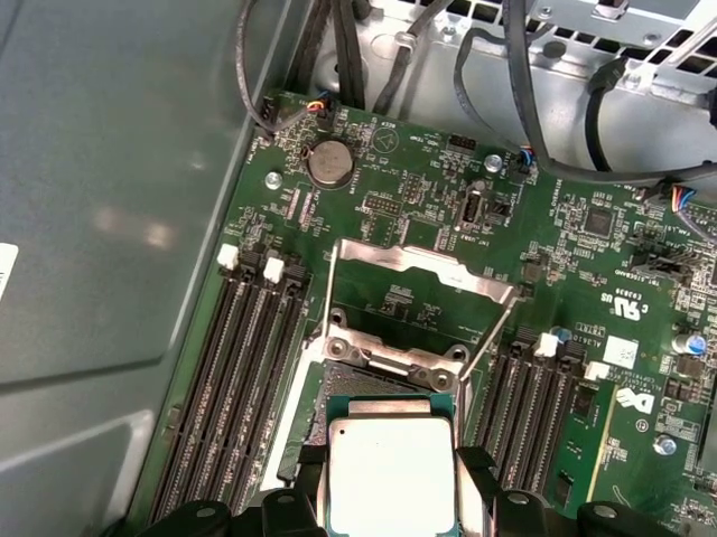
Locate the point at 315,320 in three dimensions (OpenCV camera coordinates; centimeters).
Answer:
(-1.9, 2.0, 19.7)

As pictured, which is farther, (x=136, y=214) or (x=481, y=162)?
(x=481, y=162)

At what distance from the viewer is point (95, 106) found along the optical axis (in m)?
0.111

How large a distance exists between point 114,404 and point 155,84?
0.114m

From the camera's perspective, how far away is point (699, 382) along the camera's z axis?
7.32 inches

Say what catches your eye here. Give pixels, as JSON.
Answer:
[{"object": "cpu cover", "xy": [426, 270]}]

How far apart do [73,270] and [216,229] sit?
8.5 cm

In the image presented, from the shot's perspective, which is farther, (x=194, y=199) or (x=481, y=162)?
(x=481, y=162)

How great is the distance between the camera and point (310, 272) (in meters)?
0.200

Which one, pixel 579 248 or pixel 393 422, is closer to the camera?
pixel 393 422

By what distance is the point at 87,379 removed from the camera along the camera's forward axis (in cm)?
14.2

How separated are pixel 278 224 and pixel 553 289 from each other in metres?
0.126

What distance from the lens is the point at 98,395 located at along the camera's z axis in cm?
15.0

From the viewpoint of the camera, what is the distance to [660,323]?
7.47 inches

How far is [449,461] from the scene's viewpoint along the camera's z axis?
143 mm

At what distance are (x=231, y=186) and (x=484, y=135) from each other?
12.4 centimetres

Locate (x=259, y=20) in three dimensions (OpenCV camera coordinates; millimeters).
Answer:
(-41, -106, 183)

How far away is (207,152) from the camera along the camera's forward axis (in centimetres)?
17.7
